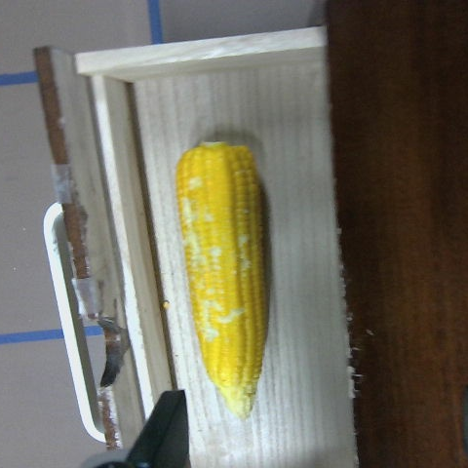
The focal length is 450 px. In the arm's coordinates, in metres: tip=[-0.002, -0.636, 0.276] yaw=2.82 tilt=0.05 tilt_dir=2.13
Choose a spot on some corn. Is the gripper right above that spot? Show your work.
Corn: pixel (217, 187)
Where the gripper would land: (296, 283)
Gap right in the picture ≈ -0.047 m
Gap up in the picture ≈ 0.071 m
Picture right, in the arm's axes = (cos(yaw), sin(yaw)) = (cos(2.82), sin(2.82)) = (-0.949, 0.316)
Picture up, in the arm's axes = (-sin(yaw), cos(yaw)) = (-0.316, -0.949)
Move = gap right × picture right + gap up × picture up = -0.047 × (-0.949, 0.316) + 0.071 × (-0.316, -0.949) = (0.022, -0.082) m
Goal = tip + move = (-0.002, -0.636) + (0.022, -0.082) = (0.020, -0.718) m
Length of the move = √(0.022² + (-0.082)²) = 0.085 m
Lined up (within 0.02 m)? 0.085 ≥ 0.02, so no
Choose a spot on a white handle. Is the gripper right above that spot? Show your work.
White handle: pixel (55, 233)
Where the gripper would land: (296, 283)
Gap right in the picture ≈ -0.150 m
Gap up in the picture ≈ 0.044 m
Picture right, in the arm's axes = (cos(yaw), sin(yaw)) = (cos(2.82), sin(2.82)) = (-0.949, 0.316)
Picture up, in the arm's axes = (-sin(yaw), cos(yaw)) = (-0.316, -0.949)
Move = gap right × picture right + gap up × picture up = -0.150 × (-0.949, 0.316) + 0.044 × (-0.316, -0.949) = (0.128, -0.089) m
Goal = tip + move = (-0.002, -0.636) + (0.128, -0.089) = (0.126, -0.725) m
Length of the move = √(0.128² + (-0.089)²) = 0.156 m
Lined up (within 0.02 m)? 0.156 ≥ 0.02, so no
